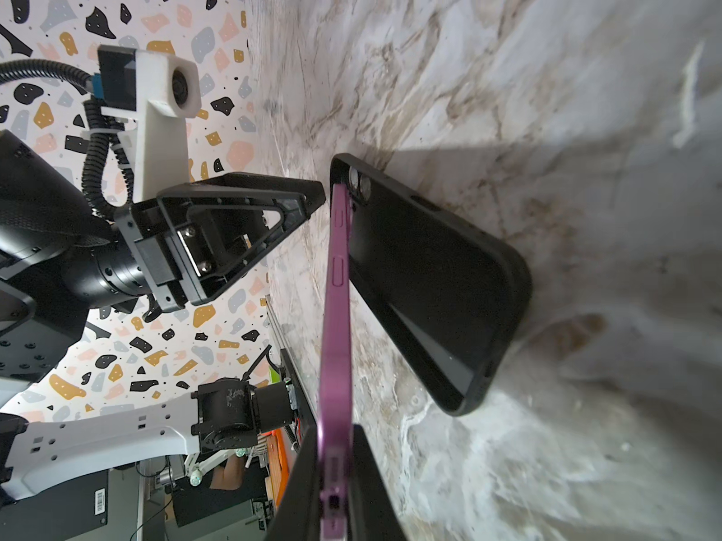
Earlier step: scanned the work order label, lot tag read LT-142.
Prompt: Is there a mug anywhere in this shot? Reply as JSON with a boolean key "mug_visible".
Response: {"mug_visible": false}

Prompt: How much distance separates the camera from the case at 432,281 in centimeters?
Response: 13.7 cm

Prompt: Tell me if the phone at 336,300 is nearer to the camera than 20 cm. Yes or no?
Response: Yes

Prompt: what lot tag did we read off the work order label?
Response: LT-142

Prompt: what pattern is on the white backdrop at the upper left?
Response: multicoloured terrazzo-style specks

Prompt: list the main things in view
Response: black phone case, pink-purple phone seen edge-on, robot arms, marbled surface

